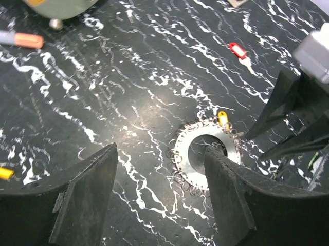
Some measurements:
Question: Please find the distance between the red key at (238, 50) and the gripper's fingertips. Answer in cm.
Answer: That's about 44.3 cm.

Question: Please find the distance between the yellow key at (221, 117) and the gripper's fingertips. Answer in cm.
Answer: That's about 32.6 cm.

